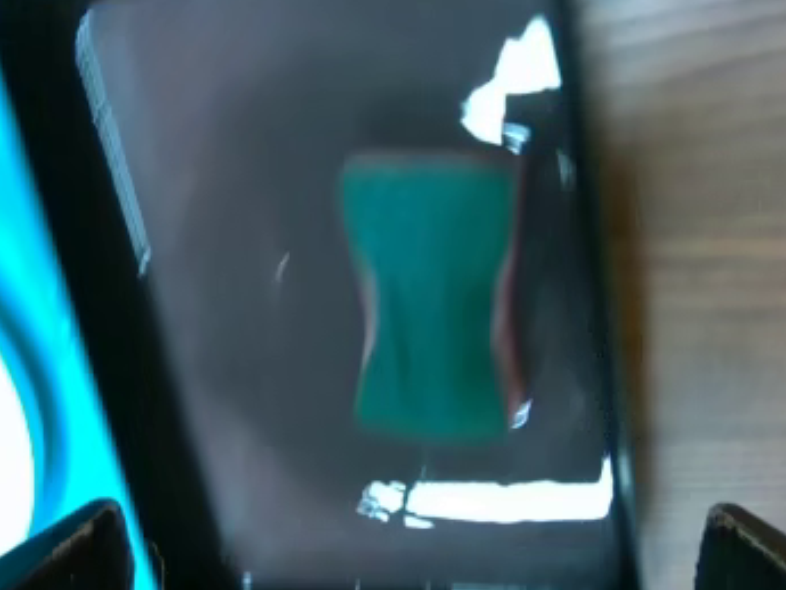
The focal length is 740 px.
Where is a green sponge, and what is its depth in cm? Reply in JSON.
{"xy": [429, 206], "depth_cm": 23.1}
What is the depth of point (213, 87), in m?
0.261
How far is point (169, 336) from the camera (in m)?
0.298
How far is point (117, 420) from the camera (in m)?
0.277
